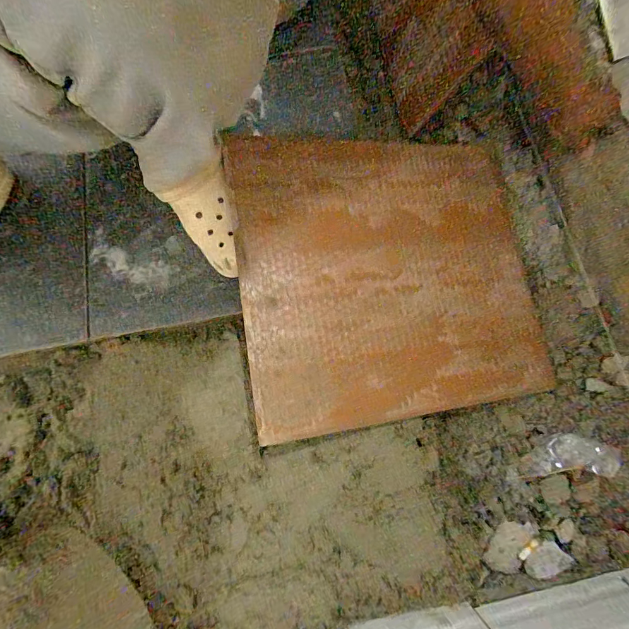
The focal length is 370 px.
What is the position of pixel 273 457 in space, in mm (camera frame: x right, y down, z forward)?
(-48, 170, 440)

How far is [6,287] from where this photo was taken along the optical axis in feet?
1.628

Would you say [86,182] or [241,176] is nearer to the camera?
[241,176]

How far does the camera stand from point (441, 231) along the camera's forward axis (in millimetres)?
522

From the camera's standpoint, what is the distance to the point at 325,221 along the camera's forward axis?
0.479 m

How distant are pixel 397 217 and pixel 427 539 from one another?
0.397 m

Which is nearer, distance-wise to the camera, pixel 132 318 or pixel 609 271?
pixel 132 318

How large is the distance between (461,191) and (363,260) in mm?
221

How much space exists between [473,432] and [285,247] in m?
0.352

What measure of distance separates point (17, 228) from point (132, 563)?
461 mm

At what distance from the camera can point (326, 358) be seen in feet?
1.414

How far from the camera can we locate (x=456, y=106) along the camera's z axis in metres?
0.594

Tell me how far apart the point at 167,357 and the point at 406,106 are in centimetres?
53.3

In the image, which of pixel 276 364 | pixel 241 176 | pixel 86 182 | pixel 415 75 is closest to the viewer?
pixel 276 364

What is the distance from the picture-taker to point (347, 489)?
17.04 inches

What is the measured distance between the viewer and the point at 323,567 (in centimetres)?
40.9

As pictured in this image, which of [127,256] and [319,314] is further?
[127,256]

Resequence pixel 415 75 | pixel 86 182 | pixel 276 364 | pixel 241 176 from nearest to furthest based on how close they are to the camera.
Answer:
1. pixel 276 364
2. pixel 241 176
3. pixel 86 182
4. pixel 415 75

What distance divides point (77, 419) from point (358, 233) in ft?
1.375

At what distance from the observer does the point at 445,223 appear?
20.72 inches

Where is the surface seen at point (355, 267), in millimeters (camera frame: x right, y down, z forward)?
(53, -60, 472)

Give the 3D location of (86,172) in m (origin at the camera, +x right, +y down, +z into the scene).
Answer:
(-0.325, -0.202, 0.528)

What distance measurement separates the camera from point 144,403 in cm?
46.0
